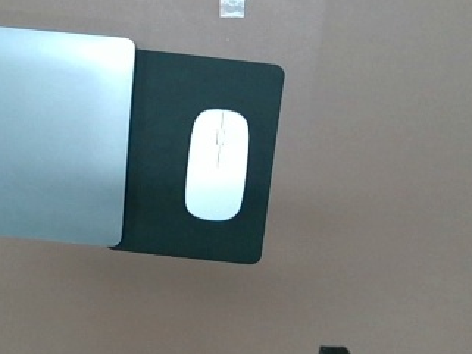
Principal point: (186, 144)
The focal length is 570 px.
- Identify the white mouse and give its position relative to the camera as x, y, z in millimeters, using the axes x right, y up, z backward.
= 30, -27, -580
